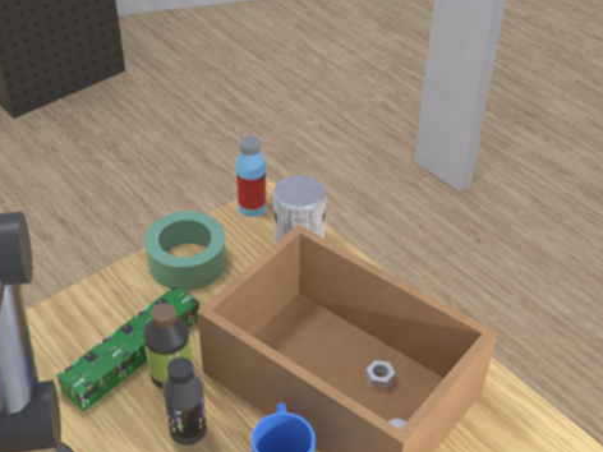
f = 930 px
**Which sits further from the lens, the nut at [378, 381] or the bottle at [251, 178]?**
the bottle

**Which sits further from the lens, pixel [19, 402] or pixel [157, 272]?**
pixel [157, 272]

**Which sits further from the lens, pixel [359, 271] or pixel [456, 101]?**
pixel [456, 101]

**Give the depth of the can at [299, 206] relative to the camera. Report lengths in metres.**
about 1.29 m

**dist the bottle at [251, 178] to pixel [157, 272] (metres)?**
about 0.20 m

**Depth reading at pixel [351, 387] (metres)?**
about 1.20 m

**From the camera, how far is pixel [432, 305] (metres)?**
about 1.14 m

